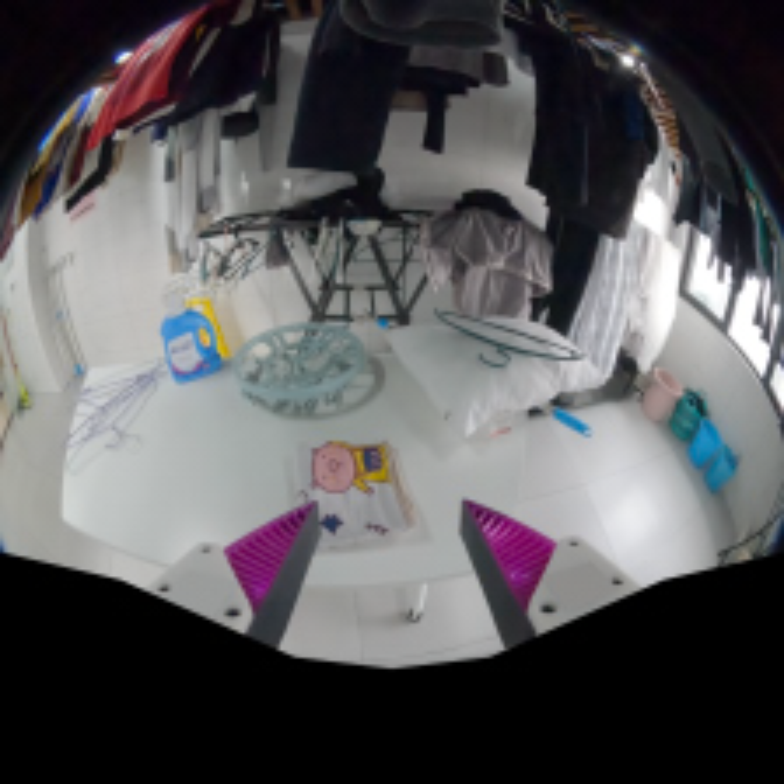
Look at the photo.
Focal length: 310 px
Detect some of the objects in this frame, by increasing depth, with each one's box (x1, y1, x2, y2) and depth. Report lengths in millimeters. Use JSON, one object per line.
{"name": "folded cartoon shirt", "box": [298, 441, 413, 550], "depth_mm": 484}
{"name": "wire clothes hanger", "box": [434, 308, 584, 368], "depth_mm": 615}
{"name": "blue detergent bottle", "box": [161, 294, 220, 385], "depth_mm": 630}
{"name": "blue plastic brush", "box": [542, 402, 592, 438], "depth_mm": 668}
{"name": "round plastic drying rack", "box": [231, 322, 385, 420], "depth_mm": 716}
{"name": "gray shirt", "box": [420, 210, 553, 318], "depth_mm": 1092}
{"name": "black pants", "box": [532, 214, 598, 336], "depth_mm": 1106}
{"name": "black metal rack", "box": [200, 210, 430, 326], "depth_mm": 1170}

